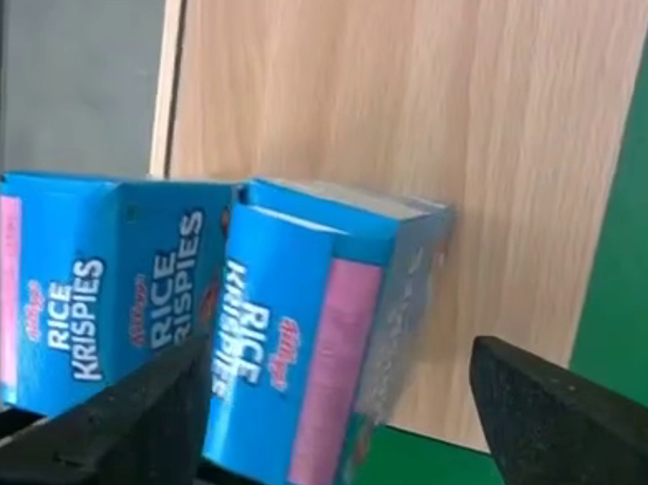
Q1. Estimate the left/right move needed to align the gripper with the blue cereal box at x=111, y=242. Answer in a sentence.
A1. To be in line with the blue cereal box at x=111, y=242, the fingertips should slide 2.3 in to the left.

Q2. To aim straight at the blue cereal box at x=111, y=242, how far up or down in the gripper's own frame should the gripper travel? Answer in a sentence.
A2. Seen from the wrist camera, the blue cereal box at x=111, y=242 sits off the gripper axis vertically, at 0.5 in up.

